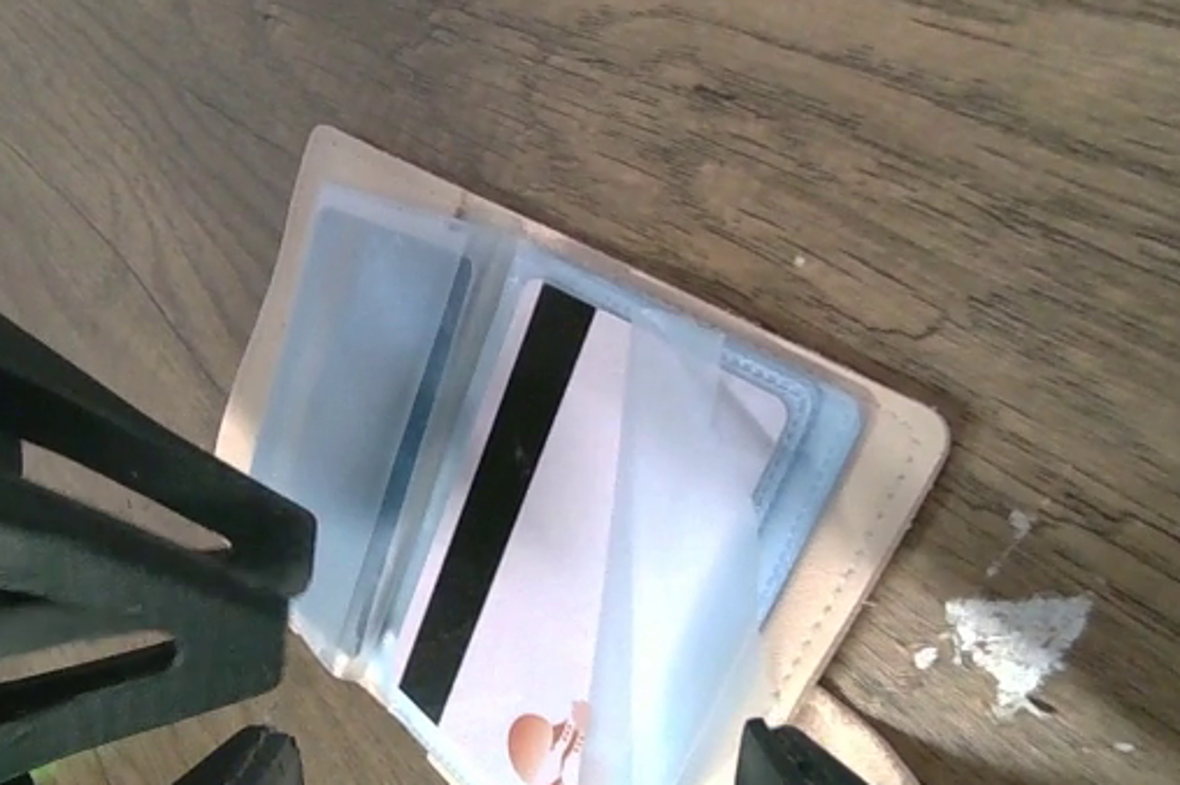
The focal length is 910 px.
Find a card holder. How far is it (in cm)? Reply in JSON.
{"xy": [386, 354], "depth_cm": 18.4}
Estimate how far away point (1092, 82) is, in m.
0.11
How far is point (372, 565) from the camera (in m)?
0.19
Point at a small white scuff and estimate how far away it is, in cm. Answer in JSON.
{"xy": [1016, 639], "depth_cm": 11.5}
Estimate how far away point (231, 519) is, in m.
0.15
